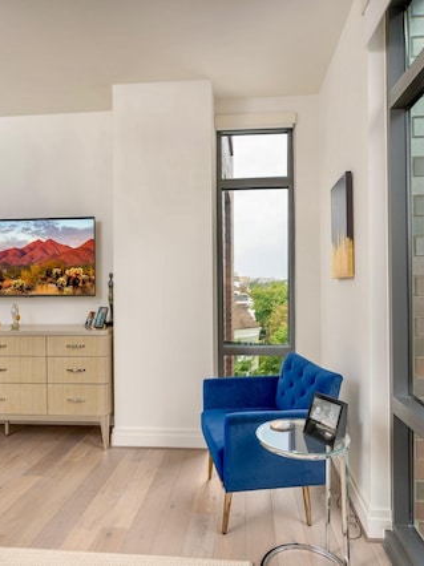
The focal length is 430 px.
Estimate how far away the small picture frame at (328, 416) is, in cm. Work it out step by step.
Edge pixels: (334, 397), (320, 442)
Actual size ~ 19.6 cm
Apparent size = sqrt((334 - 320)**2 + (442 - 397)**2) = 47 px
Distance from the camera = focal length * actual size / apparent size = 430 * 19.6 / 47 = 179.3 cm
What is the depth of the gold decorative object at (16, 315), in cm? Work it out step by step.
Edge pixels: (15, 302), (16, 329)
Actual size ~ 24.9 cm
Apparent size = sqrt((16 - 15)**2 + (329 - 302)**2) = 27 px
Distance from the camera = focal length * actual size / apparent size = 430 * 24.9 / 27 = 396.6 cm
